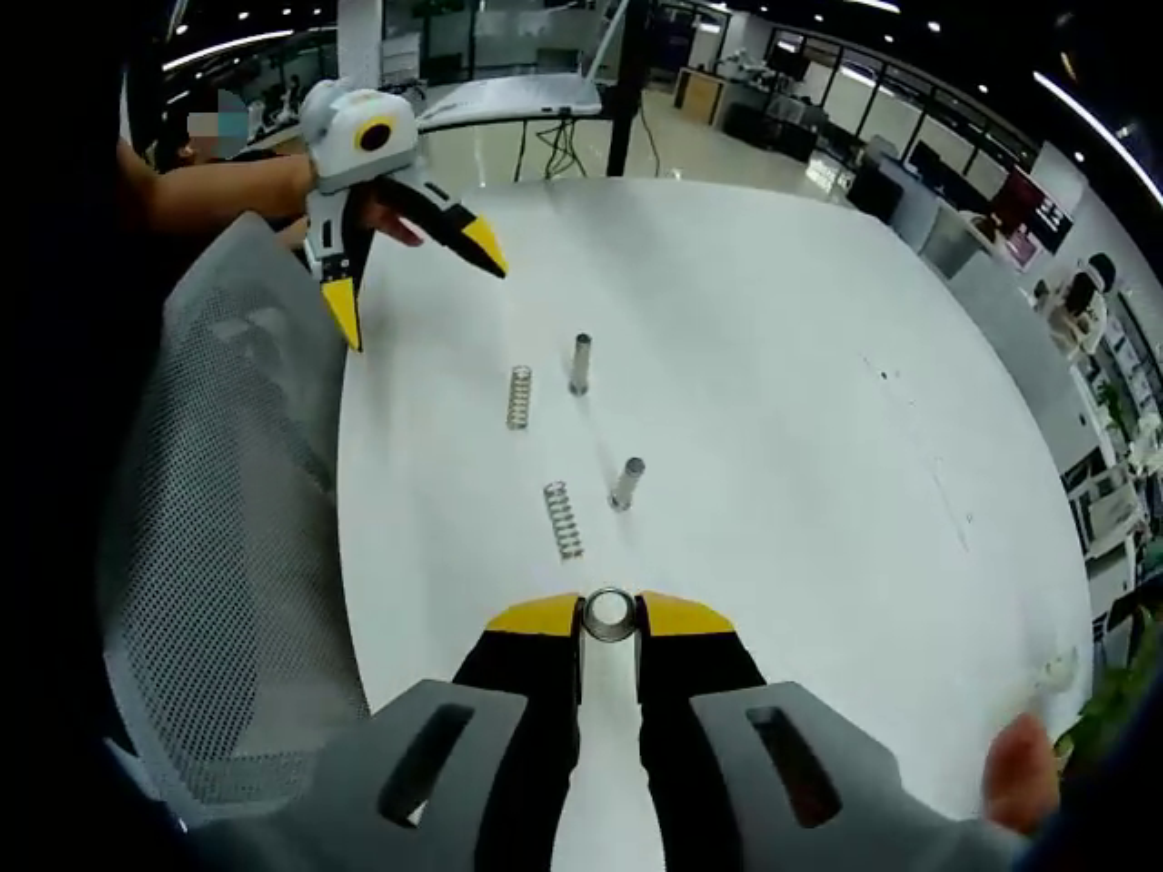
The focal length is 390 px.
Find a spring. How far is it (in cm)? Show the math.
Position in the image: (558, 507)
Edges: (552, 484), (573, 557)
Size in pixels = √((573 - 552)² + (557 - 484)²) = 76 px
Real size ≈ 5.2 cm
Distance = focal length · real size / size in pixels = 390 · 5.2 / 76 = 26.7 cm
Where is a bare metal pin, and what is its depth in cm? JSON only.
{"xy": [624, 489], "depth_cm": 23.7}
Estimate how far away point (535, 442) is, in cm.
28.5
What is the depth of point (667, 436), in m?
0.300
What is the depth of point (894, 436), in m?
0.334
